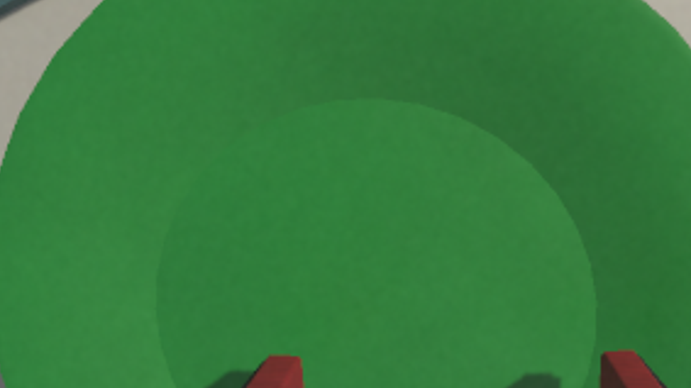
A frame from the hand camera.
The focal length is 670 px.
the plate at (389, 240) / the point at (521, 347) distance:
0.040 m.
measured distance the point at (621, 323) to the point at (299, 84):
0.091 m.
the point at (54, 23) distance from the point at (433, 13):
0.097 m.
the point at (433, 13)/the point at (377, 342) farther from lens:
The point at (377, 342).
